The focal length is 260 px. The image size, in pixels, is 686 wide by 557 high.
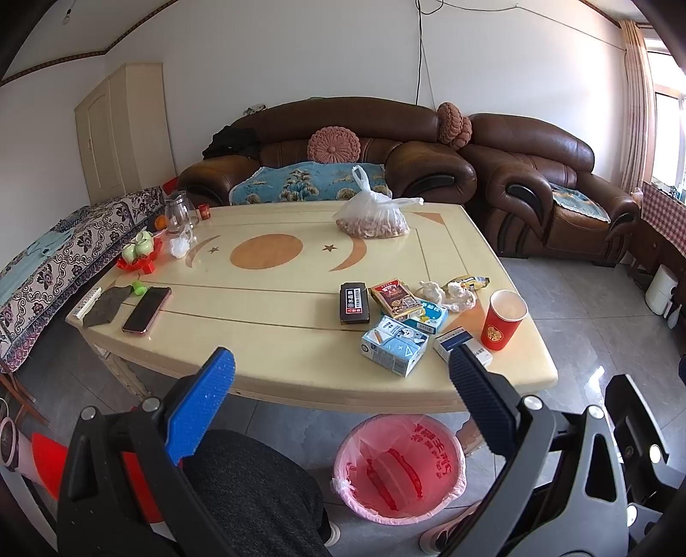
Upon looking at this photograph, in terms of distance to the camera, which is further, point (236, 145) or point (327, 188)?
point (236, 145)

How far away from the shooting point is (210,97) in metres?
1.886

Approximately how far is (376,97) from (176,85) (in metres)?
2.088

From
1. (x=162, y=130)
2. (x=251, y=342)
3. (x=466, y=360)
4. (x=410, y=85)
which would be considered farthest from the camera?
(x=162, y=130)

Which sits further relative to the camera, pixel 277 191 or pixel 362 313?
pixel 277 191

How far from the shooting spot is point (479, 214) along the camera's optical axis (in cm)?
145.2

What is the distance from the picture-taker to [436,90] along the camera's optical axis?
1668 mm

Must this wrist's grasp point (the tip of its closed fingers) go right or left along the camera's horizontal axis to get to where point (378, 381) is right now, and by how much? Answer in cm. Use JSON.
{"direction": "right", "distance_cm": 5.3}

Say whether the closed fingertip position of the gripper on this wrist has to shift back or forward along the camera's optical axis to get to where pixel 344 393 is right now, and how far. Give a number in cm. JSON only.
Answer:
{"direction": "forward", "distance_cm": 24.0}

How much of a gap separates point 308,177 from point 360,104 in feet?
2.659

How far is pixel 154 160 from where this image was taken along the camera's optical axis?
2039mm

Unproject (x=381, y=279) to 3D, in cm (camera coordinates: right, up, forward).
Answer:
(8.4, -1.0, 58.2)

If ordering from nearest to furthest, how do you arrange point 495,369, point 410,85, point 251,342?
point 495,369 → point 251,342 → point 410,85

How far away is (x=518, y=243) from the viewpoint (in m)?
1.407

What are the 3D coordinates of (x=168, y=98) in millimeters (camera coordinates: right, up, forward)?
(-1896, 1918, 1886)

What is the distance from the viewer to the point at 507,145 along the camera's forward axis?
156.9 centimetres

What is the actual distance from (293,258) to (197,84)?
253.9 cm

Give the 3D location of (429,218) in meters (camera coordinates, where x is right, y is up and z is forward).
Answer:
(0.294, 0.194, 0.853)

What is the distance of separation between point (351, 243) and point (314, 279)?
188 millimetres

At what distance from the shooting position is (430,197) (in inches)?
52.35

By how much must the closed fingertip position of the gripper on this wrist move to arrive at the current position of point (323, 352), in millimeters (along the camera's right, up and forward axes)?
(-32, -94, 296)

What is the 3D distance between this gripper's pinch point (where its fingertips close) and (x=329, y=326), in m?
0.349

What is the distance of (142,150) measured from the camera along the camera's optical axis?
183.8 centimetres

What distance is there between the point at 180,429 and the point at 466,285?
55.2 centimetres

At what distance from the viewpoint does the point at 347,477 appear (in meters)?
0.471

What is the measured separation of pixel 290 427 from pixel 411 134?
1.905 metres

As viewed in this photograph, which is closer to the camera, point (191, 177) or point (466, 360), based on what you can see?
point (466, 360)
